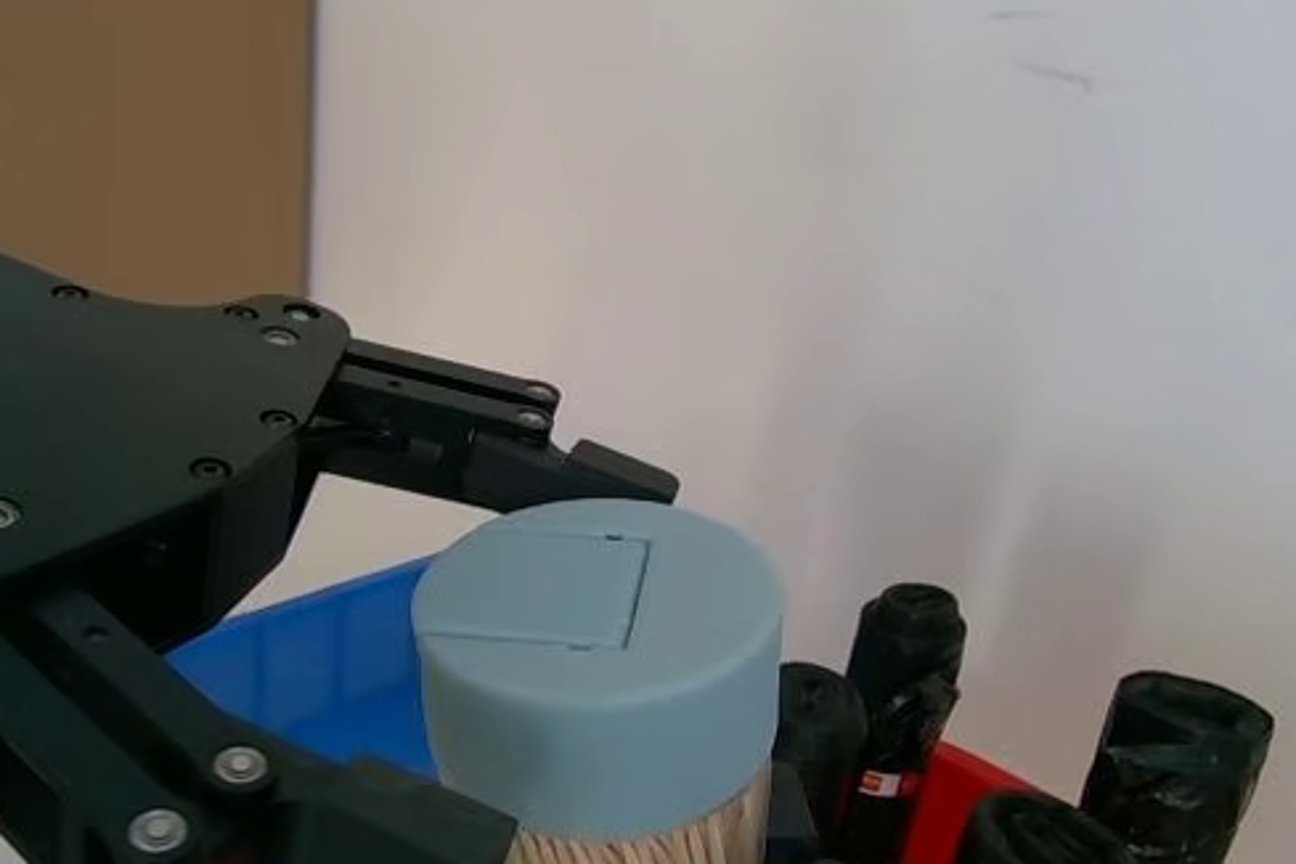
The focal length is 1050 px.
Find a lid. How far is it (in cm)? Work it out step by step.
Position in the image: (594, 634)
Endpoints: (422, 669), (777, 669)
Apparent size = 777 - 422 = 355 px
Real size ≈ 4.4 cm
Depth = focal length * real size / apparent size = 1050 * 4.4 / 355 = 13.0 cm
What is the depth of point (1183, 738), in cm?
32.4
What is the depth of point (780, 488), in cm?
61.3
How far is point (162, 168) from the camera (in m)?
0.768
